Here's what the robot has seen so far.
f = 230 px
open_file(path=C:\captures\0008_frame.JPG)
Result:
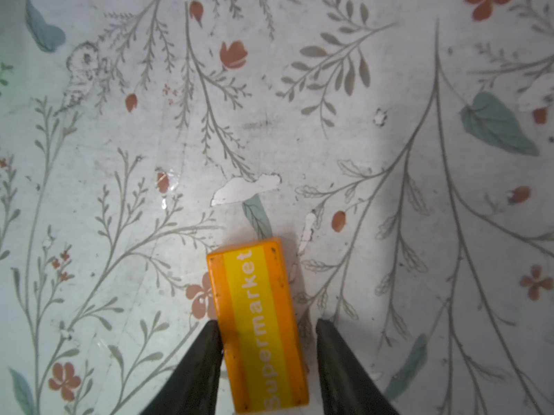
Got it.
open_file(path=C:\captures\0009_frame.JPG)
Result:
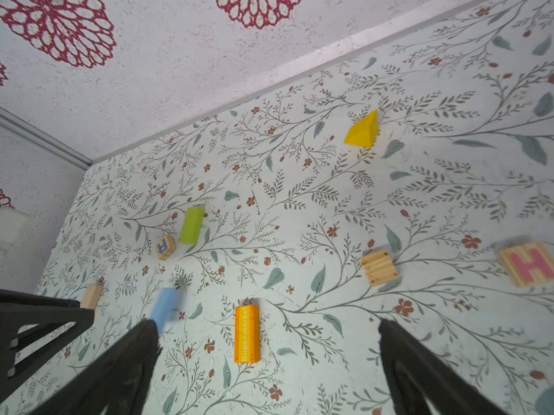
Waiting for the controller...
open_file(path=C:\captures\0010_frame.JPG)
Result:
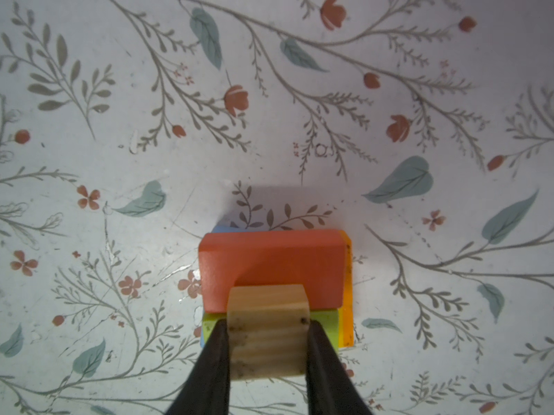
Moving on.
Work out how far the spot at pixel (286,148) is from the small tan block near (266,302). ~6.6 cm
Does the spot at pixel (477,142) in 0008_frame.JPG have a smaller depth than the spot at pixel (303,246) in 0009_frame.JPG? yep
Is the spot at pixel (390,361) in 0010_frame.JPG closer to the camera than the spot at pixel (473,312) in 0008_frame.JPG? nope
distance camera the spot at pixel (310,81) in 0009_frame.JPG ~43.0 cm
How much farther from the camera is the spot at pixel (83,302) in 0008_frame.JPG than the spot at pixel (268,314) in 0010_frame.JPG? 2.1 cm
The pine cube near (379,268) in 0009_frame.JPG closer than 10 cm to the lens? nope
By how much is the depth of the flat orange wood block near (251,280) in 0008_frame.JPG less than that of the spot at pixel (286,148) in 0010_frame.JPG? 2.6 cm
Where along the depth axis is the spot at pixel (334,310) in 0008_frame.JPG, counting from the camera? ~10.0 cm
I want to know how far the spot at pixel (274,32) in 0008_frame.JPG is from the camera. ~9.8 cm
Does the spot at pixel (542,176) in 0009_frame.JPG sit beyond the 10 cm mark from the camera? yep
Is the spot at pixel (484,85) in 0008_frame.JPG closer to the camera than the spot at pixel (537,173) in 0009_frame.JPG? yep
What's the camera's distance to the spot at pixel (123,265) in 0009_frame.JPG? ~45.6 cm
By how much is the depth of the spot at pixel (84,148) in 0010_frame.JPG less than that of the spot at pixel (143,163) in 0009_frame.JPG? 46.4 cm
